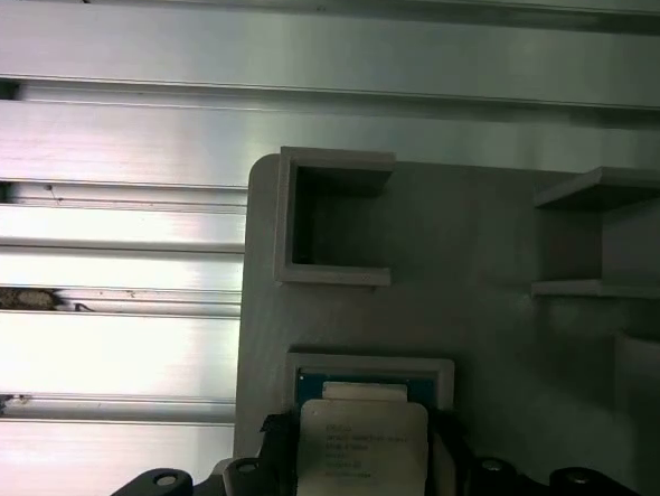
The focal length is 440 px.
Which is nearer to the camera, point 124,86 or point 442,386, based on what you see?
point 442,386

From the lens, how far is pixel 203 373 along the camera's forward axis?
0.538 ft

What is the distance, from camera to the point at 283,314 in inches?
6.33

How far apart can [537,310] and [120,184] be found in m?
0.164

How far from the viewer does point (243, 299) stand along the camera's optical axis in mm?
161

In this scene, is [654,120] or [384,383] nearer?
[384,383]

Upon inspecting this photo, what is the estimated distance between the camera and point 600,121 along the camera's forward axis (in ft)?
0.584

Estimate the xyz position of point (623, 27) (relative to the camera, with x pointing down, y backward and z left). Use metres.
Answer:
(-0.091, -0.181, -0.121)

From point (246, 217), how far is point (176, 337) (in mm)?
52

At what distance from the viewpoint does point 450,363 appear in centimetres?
15.0

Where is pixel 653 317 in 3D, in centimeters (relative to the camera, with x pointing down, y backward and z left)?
(2.6, -16.5, -12.4)

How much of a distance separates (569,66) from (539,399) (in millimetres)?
131

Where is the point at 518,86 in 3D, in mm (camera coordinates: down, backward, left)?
(-64, -176, -75)

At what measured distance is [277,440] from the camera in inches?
4.78

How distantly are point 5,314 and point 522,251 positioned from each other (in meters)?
0.195

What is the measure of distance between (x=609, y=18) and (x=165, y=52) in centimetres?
17.9

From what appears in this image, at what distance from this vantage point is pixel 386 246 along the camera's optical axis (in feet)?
0.537

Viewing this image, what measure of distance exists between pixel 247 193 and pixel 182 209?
0.026 m

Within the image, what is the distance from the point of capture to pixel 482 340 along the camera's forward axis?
16.2 centimetres

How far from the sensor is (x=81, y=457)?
0.527 feet

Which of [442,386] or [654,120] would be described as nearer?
[442,386]
